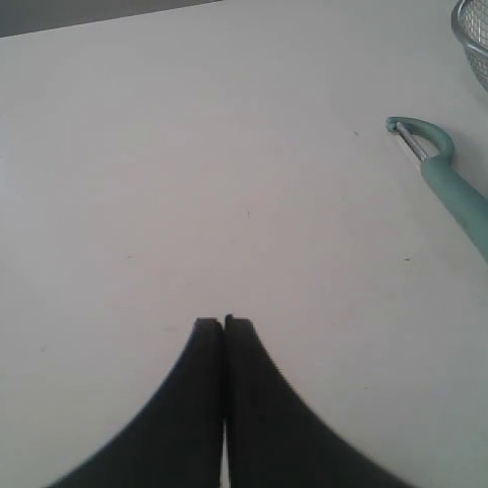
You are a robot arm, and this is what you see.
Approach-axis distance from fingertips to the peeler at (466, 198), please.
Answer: About 7.6 inches.
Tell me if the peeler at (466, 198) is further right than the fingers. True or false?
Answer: true
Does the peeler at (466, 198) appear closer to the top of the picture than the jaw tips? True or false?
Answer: True.
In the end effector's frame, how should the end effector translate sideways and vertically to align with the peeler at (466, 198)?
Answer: 5.9 inches to the right; 0.9 inches down.
